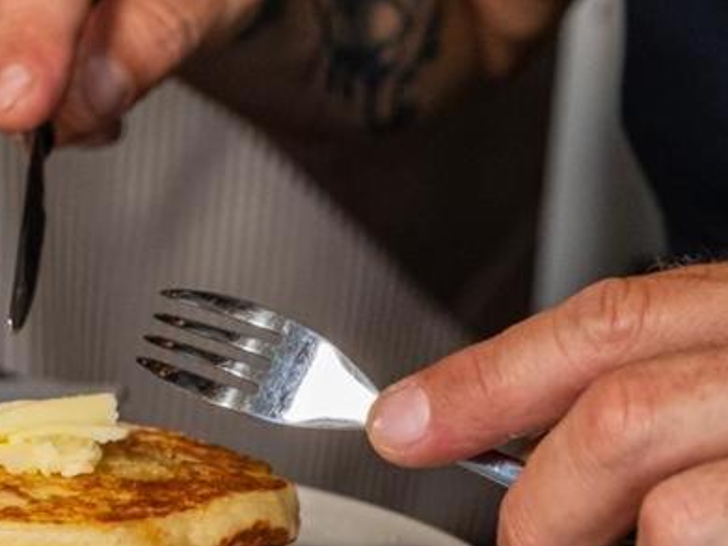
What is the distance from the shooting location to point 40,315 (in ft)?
5.23

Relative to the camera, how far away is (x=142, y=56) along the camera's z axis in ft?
3.46

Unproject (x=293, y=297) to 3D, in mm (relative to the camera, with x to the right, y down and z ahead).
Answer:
(-60, 21, 1865)

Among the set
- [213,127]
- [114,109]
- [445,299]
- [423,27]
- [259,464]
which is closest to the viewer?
[259,464]

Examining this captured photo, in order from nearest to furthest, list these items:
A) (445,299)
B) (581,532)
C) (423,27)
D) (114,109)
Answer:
(581,532) < (114,109) < (423,27) < (445,299)

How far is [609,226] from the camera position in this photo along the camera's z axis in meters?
2.19

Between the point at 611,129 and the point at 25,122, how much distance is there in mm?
1372

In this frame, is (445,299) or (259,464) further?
(445,299)

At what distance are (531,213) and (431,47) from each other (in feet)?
3.18

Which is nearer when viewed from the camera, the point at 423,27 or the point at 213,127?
the point at 423,27

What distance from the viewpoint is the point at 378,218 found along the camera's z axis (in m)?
2.20

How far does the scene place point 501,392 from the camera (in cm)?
61

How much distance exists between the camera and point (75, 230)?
1.67 meters

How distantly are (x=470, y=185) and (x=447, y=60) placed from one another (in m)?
0.87

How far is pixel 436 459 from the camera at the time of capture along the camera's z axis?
0.62 meters

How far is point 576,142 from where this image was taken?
2205 mm

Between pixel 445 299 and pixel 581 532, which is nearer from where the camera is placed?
pixel 581 532

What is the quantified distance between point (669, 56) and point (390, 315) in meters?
0.78

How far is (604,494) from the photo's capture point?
58 cm

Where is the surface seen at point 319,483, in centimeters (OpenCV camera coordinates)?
(-3, 15, 156)

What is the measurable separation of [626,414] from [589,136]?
1646 mm

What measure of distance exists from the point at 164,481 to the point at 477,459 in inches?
3.8

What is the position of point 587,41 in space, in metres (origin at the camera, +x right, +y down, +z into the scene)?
(0.22, -0.23, 2.16)
